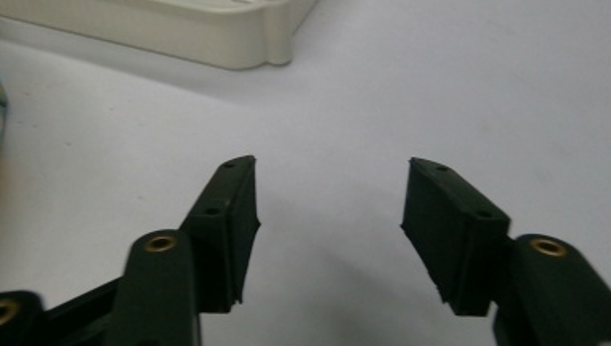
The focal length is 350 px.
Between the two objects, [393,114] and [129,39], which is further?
[129,39]

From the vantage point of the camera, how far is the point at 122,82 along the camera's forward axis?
0.192m

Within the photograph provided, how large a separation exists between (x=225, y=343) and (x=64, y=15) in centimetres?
21.6

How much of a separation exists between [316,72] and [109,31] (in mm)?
128

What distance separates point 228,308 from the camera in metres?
0.075

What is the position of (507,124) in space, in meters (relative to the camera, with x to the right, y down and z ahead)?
(0.096, -0.023, 0.166)

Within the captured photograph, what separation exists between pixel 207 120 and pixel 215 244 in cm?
11.3

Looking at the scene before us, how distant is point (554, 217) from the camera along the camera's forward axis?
136 millimetres

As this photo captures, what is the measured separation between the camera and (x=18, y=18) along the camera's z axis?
22.7 cm

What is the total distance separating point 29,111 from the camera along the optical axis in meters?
0.179

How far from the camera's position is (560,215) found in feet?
0.447

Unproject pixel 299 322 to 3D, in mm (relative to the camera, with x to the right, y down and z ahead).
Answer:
(-2, 49, 115)

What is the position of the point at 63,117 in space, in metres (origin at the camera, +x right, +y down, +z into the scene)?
(-0.125, -0.028, 0.176)

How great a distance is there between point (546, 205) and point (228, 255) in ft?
0.426

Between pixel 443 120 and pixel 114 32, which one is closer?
pixel 443 120

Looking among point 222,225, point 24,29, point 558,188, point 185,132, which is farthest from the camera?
point 24,29

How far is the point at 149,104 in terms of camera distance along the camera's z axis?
180 mm

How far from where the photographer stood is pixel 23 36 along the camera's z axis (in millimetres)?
221

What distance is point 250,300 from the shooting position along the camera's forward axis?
0.391 ft

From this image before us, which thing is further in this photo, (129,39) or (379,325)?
(129,39)

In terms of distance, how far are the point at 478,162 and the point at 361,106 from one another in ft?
0.196

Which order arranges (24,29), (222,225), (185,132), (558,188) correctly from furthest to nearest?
(24,29), (185,132), (558,188), (222,225)

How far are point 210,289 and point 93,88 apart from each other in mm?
166
